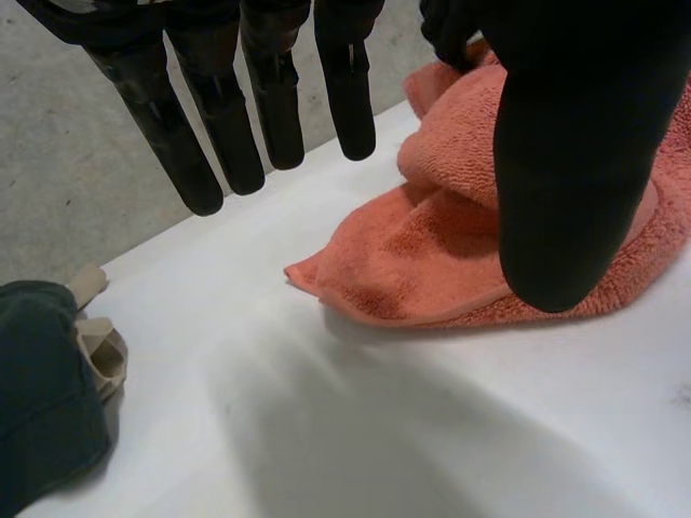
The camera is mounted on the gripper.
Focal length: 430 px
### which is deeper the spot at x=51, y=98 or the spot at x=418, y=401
The spot at x=51, y=98.

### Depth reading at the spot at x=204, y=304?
About 338 mm.

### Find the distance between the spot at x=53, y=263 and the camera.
About 605 mm.

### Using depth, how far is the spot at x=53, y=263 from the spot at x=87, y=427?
About 498 mm.

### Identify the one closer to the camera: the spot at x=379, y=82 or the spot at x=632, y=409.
The spot at x=632, y=409.

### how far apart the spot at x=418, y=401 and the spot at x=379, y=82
About 738 mm.

